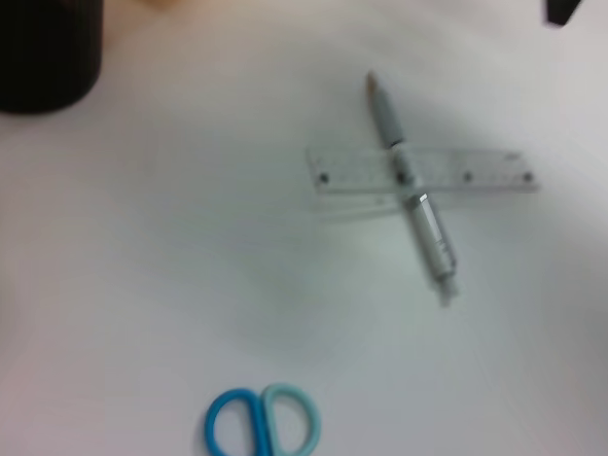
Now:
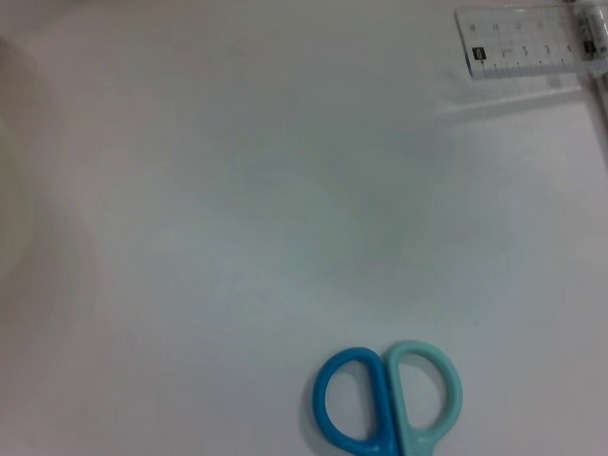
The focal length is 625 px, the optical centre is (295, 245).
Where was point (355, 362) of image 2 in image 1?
[238, 400]
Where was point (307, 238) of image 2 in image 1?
[200, 307]
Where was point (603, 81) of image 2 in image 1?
[411, 201]
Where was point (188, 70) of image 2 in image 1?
[109, 182]
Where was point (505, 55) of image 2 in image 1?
[342, 180]
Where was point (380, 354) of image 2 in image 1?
[257, 393]
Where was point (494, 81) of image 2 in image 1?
[337, 199]
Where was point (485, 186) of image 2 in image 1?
[333, 271]
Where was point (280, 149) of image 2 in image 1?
[180, 241]
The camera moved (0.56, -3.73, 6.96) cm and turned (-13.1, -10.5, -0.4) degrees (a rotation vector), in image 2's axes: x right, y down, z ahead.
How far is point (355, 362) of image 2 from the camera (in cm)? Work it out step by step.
In image 1: (238, 400)
Lens distortion: small
Corrected for the turn = (238, 400) rotated by (13.1, 10.5, 0.4) degrees = (353, 254)
Parallax in y = 254 - 362 = -108 px
Pixels from centre = 254 - 245 = 9 px
Depth = (focal length × move down - pixels from centre × move ahead) / parallax = (625 × (-3.73) - 9 × 6.96) / (-108) = (-2331.25 - 62.64) / (-108) = -2393.89 / (-108) = 22.2 cm
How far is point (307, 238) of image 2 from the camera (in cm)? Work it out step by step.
In image 1: (200, 307)
Lens distortion: small
Corrected for the turn = (200, 307) rotated by (13.1, 10.5, 0.4) degrees = (316, 163)
Parallax in y = 163 - 238 = -75 px
Pixels from centre = 163 - 245 = -82 px
Depth = (focal length × move down - pixels from centre × move ahead) / parallax = (625 × (-3.73) - (-82) × 6.96) / (-75) = (-2331.25 - (-570.72)) / (-75) = -1760.53 / (-75) = 23.5 cm
